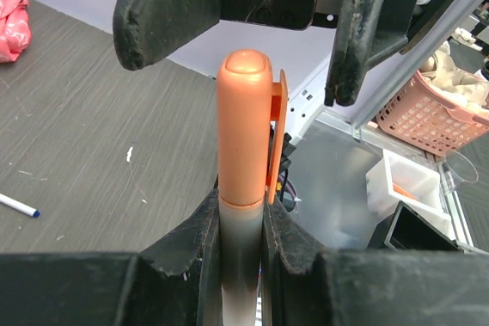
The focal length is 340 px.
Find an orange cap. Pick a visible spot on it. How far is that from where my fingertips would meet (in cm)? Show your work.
Where the fingertips would meet: at (239, 197), depth ~ 14.9 cm
Orange cap: at (250, 101), depth ~ 8.2 cm
Forward = object depth - fingertip depth = 8.2 - 14.9 = -6.7 cm
Right of the fingertips ~ 0.4 cm
Down from the fingertips ~ -3.1 cm
Total distance = sqrt(forward**2 + right**2 + down**2) = sqrt((-6.7)**2 + 0.4**2 + (-3.1)**2) = 7.4 cm
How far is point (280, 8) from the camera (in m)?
0.14
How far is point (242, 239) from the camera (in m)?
0.11
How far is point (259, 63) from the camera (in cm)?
8.4
